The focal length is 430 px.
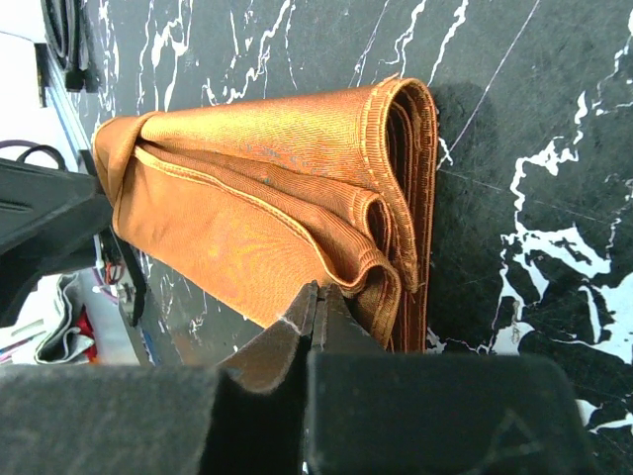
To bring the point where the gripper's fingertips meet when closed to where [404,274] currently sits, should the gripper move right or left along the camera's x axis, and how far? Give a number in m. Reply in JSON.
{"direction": "right", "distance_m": 0.024}

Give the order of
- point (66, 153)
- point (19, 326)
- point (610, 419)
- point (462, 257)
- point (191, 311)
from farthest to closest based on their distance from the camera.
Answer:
point (19, 326) → point (66, 153) → point (191, 311) → point (462, 257) → point (610, 419)

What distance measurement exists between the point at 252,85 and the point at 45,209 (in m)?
0.15

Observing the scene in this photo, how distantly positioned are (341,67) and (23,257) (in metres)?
0.28

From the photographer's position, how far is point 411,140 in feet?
0.37

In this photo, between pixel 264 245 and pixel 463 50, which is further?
pixel 264 245

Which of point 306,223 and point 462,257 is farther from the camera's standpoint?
point 306,223

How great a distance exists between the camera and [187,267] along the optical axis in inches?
9.13

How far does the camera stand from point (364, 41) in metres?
0.12

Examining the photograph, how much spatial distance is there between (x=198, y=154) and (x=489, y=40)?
5.89 inches

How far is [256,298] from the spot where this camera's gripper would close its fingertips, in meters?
0.04

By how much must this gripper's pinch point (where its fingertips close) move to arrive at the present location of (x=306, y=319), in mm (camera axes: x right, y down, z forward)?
(-3, 1, -43)

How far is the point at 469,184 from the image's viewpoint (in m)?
0.10

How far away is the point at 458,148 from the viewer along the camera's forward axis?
0.348ft

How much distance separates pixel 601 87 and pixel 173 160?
192mm

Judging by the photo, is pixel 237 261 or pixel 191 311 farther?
pixel 191 311

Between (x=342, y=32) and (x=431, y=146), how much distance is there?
0.05 metres

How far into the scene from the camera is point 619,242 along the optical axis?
8.0 centimetres

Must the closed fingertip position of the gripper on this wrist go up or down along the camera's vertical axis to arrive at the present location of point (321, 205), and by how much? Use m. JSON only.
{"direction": "up", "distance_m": 0.030}

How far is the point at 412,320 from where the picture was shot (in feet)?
0.40

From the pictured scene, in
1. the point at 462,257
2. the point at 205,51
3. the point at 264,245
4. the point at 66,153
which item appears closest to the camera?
the point at 462,257

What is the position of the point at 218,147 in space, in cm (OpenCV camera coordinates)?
(-4.0, -3.7, 18.0)

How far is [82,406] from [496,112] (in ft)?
0.32

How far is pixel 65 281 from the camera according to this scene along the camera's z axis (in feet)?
2.20

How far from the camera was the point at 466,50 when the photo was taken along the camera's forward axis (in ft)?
0.33

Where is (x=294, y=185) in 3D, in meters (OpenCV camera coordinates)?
(-0.008, -0.018, 0.153)

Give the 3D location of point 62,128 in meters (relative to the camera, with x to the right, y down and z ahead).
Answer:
(-0.321, -0.139, 0.560)
